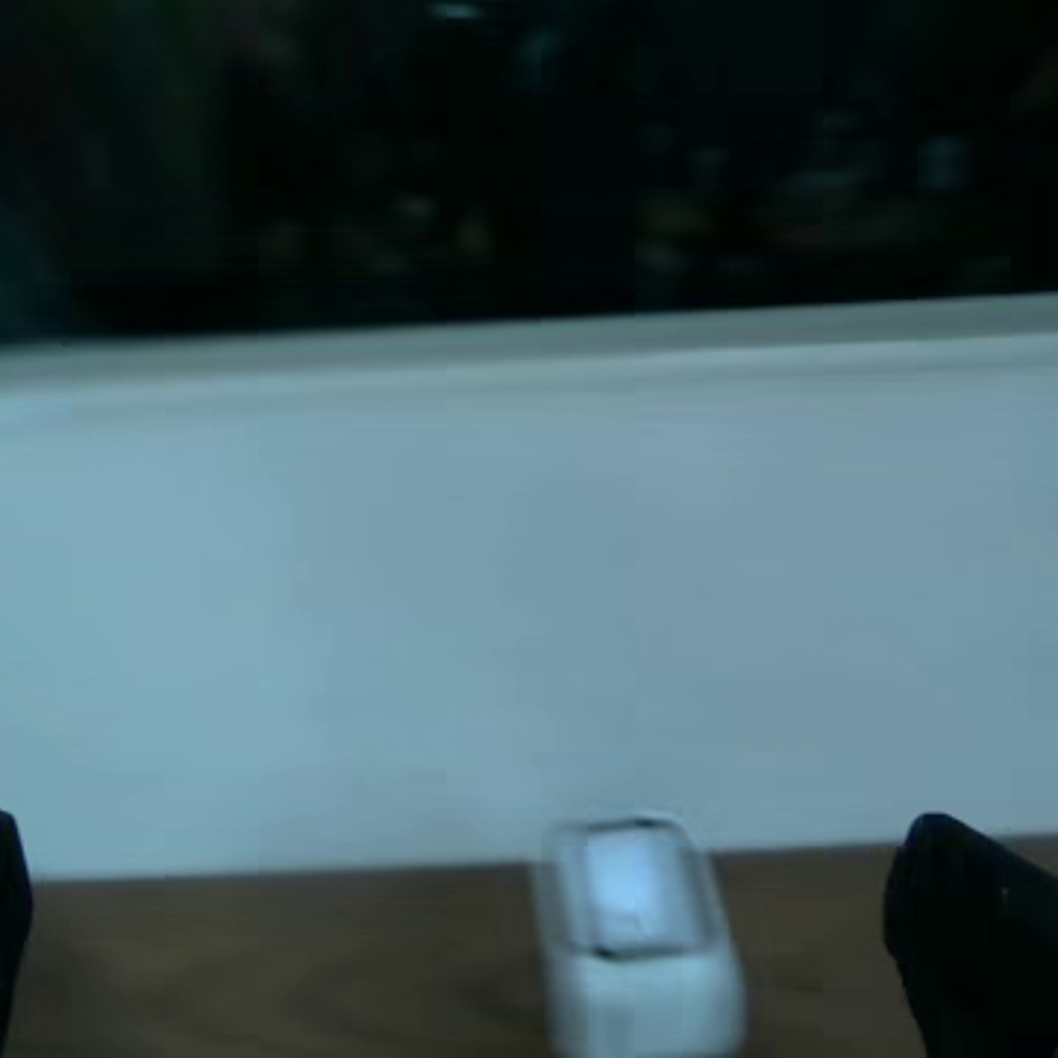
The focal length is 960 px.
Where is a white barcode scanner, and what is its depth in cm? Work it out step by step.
Position in the image: (645, 988)
Edge pixels: (544, 951), (728, 930)
Size in the image = √((728 - 544)² + (951 - 930)²) = 185 px
Actual size ≈ 10.6 cm
Depth = focal length × actual size / size in the image = 960 × 10.6 / 185 = 55.0 cm
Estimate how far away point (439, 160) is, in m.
0.517
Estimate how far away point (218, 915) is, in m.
0.649
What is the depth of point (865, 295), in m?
0.552
